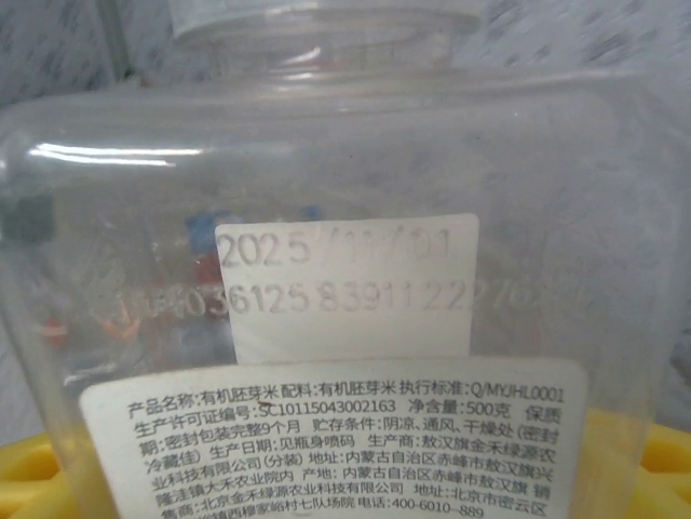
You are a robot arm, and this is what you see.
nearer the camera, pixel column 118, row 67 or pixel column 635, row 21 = pixel column 635, row 21
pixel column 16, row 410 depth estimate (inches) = 15.7
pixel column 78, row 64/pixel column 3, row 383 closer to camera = pixel column 3, row 383
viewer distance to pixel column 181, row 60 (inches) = 29.8
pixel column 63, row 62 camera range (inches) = 29.1
